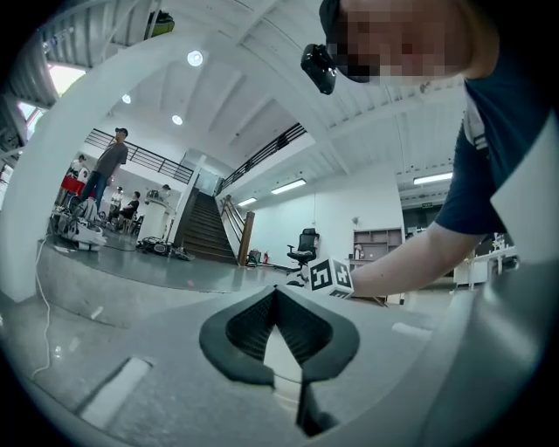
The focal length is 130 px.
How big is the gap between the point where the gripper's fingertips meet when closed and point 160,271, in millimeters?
1216

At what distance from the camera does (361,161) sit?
8.741 feet

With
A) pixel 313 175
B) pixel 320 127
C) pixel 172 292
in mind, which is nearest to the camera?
pixel 172 292

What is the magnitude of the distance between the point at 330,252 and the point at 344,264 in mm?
2836

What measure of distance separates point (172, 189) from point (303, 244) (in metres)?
6.204

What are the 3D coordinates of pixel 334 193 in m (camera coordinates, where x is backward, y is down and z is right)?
(-3.194, -0.754, 1.462)

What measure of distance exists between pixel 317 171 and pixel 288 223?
5.713 feet

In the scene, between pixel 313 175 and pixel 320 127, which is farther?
pixel 313 175

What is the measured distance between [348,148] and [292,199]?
222.8 cm

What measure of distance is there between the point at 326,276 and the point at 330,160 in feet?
10.974

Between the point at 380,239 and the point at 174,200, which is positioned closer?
the point at 380,239

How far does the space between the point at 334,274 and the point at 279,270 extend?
11.008ft

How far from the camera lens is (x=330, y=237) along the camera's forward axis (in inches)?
115.90

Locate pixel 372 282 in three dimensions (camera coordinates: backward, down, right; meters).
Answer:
(-0.233, 0.129, 0.205)

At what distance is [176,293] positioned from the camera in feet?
1.940

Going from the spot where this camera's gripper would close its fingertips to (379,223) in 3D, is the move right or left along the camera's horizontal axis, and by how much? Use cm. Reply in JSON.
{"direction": "right", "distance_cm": 203.1}

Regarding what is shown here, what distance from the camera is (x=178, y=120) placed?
14.056 ft

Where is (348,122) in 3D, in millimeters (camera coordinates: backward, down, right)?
(-1803, -1745, 1248)

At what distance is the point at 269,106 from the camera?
4.022 metres

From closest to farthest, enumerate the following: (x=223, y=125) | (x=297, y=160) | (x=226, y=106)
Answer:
(x=297, y=160)
(x=226, y=106)
(x=223, y=125)

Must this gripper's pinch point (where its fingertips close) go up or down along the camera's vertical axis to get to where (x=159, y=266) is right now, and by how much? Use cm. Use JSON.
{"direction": "down", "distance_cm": 34.6}

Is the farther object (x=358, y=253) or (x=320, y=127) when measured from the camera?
(x=358, y=253)

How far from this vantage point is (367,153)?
2384 mm

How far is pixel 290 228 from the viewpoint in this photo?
391.7 centimetres

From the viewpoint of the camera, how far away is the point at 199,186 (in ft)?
22.562

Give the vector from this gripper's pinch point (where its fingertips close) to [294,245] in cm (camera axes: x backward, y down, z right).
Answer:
(-350.3, 59.3, 48.1)

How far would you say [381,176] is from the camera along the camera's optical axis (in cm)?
241.2
